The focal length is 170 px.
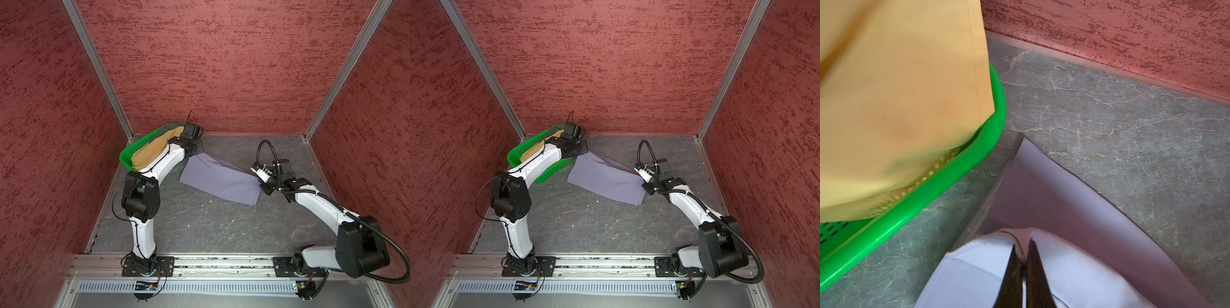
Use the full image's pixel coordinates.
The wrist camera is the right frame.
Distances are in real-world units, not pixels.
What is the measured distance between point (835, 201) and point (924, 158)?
84 millimetres

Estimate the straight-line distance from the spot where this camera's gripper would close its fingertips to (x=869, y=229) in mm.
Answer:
119

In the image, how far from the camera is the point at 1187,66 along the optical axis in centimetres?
33.4

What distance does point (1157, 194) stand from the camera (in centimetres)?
30.9

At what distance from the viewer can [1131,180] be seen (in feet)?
0.99

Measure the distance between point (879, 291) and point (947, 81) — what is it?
0.774ft

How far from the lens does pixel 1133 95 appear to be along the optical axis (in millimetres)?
335

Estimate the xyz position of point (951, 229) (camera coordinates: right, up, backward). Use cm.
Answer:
(-9.7, -9.2, -22.7)

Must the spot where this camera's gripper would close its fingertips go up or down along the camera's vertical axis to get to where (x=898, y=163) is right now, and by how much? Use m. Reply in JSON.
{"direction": "up", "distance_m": 0.042}

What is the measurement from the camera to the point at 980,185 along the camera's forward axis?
0.24 meters

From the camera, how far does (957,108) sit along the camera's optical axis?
154 millimetres

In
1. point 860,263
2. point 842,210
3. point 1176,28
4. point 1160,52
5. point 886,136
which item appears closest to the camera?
point 886,136

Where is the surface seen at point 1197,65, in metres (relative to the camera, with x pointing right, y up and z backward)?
(0.328, 0.158, -0.329)

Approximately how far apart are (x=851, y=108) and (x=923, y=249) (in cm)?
16.5

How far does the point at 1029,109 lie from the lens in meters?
0.28

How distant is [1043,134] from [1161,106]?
259 millimetres

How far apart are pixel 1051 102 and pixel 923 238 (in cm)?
26.1

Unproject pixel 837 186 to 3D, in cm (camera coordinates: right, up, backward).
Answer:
(-15.7, -2.6, -14.3)

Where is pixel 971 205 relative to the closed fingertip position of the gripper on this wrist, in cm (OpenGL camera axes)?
(-7.4, -1.6, -14.2)

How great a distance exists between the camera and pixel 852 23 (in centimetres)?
14.6

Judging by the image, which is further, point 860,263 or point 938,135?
point 860,263

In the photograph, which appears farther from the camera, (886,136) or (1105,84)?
(1105,84)

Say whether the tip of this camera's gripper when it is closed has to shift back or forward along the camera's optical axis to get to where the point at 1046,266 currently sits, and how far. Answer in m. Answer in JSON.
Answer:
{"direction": "forward", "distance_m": 0.031}

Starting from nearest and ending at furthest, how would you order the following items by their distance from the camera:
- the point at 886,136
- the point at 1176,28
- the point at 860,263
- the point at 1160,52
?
the point at 886,136 → the point at 860,263 → the point at 1176,28 → the point at 1160,52

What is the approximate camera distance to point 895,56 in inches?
6.15

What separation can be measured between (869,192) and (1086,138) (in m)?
0.29

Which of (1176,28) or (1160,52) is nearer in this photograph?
(1176,28)
